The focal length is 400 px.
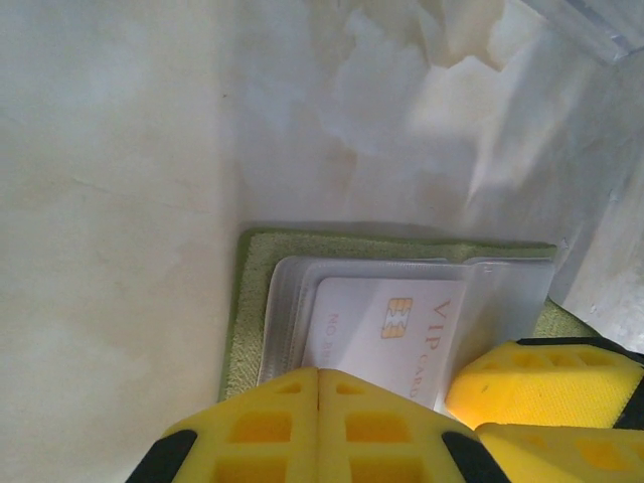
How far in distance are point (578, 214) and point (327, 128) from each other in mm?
159

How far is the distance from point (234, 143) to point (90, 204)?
0.096 ft

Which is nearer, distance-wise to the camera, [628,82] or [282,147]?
[282,147]

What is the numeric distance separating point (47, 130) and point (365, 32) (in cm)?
6.9

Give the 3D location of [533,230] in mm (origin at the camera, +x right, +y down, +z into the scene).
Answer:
(93, -6, 167)

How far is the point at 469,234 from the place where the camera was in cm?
13.9

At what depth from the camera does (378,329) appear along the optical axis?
105 mm

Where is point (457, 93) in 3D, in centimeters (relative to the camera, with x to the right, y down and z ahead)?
(4.2, -4.5, 11.6)

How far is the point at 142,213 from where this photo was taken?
7.3cm

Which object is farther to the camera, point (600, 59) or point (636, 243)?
point (636, 243)

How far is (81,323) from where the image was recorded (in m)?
0.07

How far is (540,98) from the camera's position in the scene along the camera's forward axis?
0.471 ft

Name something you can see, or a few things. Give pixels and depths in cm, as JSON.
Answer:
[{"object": "white card", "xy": [382, 322], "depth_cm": 10.5}, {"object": "olive fabric holder", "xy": [250, 303], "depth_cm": 9.1}]

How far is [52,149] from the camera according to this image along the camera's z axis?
2.46 inches

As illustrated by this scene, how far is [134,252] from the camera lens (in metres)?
0.07

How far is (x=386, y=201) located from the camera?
0.11 metres

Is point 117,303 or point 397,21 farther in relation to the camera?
point 397,21

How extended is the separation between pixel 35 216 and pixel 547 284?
0.608 feet
